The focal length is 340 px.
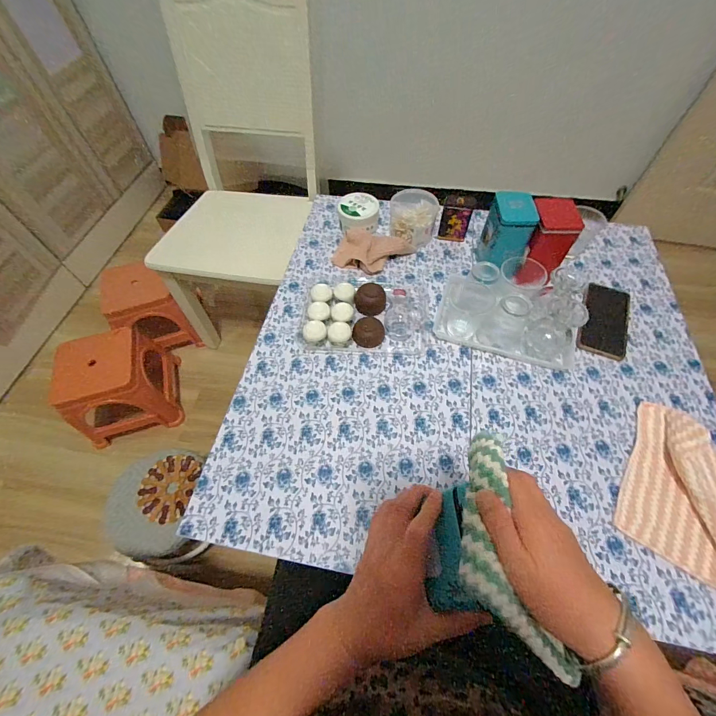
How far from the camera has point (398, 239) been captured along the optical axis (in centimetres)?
72.2

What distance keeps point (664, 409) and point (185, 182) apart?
7.129 ft

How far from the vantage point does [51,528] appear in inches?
45.97

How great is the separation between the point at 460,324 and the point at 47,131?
1.680 m

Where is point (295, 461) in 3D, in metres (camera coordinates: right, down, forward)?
(-0.094, 0.156, 0.509)

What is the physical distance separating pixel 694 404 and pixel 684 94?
5.578 feet

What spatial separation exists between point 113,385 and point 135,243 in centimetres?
94.3

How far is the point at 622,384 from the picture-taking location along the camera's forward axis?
0.574 m

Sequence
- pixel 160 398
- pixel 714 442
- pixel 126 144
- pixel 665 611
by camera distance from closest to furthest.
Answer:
pixel 665 611 → pixel 714 442 → pixel 160 398 → pixel 126 144

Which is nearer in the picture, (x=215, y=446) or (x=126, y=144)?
(x=215, y=446)

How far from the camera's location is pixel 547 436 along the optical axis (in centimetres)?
52.8

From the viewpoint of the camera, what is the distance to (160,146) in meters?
1.697

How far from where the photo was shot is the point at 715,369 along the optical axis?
51.25 inches

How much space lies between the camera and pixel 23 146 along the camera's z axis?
1185 mm

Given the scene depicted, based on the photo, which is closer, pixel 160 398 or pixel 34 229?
pixel 160 398

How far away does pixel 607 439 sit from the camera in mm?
525

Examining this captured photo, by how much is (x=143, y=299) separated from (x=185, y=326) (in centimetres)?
18.1

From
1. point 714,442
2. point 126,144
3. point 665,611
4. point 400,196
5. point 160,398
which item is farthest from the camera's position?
point 126,144

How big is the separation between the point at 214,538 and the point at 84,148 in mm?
1703

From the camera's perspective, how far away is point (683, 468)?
0.475m

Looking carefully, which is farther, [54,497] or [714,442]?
[54,497]

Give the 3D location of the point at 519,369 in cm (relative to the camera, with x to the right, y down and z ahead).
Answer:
(28.3, 2.0, 59.1)

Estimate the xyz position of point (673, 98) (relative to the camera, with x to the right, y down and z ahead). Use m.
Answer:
(1.386, -1.137, 1.479)
